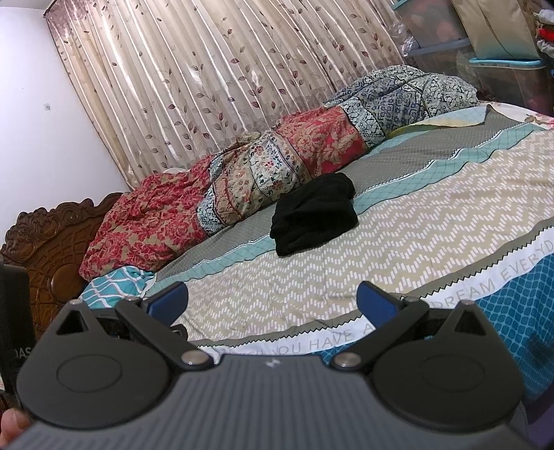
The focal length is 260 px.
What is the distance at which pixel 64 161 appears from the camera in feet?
3.755

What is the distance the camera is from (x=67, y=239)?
38.05 inches

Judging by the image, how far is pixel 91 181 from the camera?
4.261 feet

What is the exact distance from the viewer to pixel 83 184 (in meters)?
1.237

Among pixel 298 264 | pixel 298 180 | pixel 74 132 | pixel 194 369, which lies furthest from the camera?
pixel 74 132

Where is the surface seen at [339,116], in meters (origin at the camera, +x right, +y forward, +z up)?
(0.230, 0.801, 0.363)

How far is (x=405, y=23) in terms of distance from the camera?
95.3 centimetres

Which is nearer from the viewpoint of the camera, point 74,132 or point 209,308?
point 209,308

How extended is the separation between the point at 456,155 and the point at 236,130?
1.188m

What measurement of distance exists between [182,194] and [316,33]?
113.9 cm

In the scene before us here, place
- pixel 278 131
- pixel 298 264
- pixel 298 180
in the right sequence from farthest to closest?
1. pixel 278 131
2. pixel 298 180
3. pixel 298 264

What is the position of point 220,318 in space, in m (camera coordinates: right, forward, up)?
(-0.105, 0.501, -0.193)

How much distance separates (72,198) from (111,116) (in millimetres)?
637

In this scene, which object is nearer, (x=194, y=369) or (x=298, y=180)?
(x=194, y=369)

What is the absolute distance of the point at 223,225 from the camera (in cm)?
90.9

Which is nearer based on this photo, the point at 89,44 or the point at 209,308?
the point at 209,308

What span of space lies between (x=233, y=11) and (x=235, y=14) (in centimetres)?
2.3

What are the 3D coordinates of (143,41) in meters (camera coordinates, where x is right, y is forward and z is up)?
(-0.802, 1.171, 1.144)

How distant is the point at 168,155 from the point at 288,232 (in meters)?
1.246

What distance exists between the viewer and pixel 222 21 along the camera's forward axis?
1.125m

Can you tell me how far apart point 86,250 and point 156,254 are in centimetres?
47.9

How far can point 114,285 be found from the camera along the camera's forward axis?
850mm

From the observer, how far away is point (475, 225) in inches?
12.29
